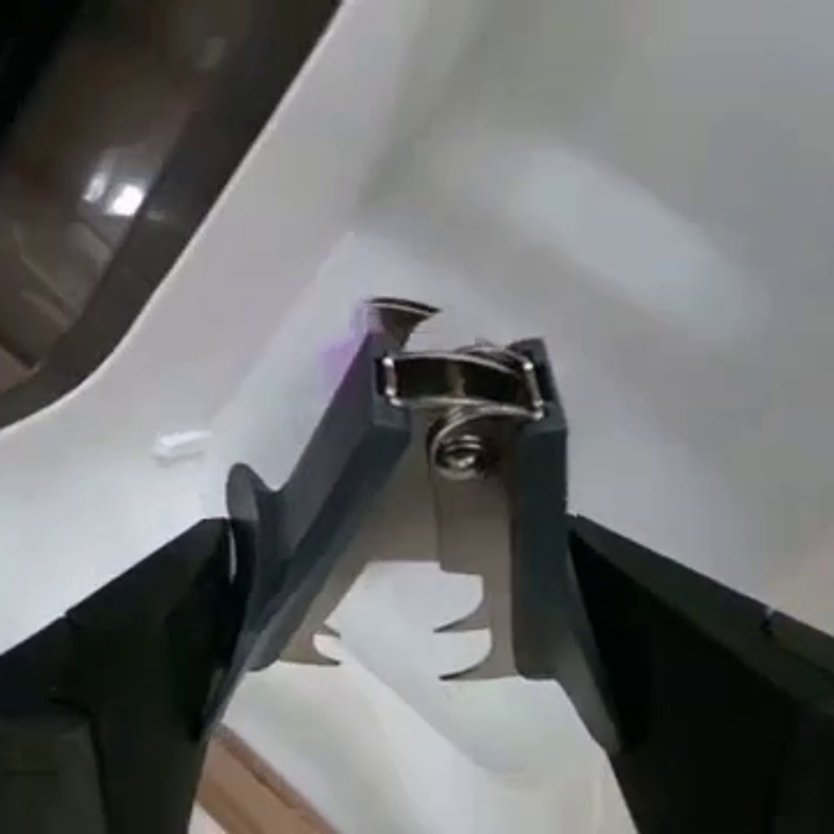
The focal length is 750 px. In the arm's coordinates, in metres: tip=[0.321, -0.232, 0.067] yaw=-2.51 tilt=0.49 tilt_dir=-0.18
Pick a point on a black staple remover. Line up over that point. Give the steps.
Black staple remover: pixel (439, 452)
Going straight down, the gripper lands at: (403, 545)
Gap right in the image ≈ 0.011 m
Gap up in the image ≈ 0.015 m
Image right, in the arm's axes = (cos(yaw), sin(yaw)) = (cos(-2.51), sin(-2.51)) = (-0.807, -0.590)
Image up, in the arm's axes = (-sin(yaw), cos(yaw)) = (0.590, -0.807)
Move = gap right × image right + gap up × image up = 0.011 × (-0.807, -0.590) + 0.015 × (0.590, -0.807) = (0.000, -0.019) m
Goal = tip + move = (0.321, -0.232) + (0.000, -0.019) = (0.321, -0.251) m
Distance to move = √(0.000² + (-0.019)²) = 0.019 m
Lined up before the move (within 0.02 m)? 0.019 < 0.02, so yes
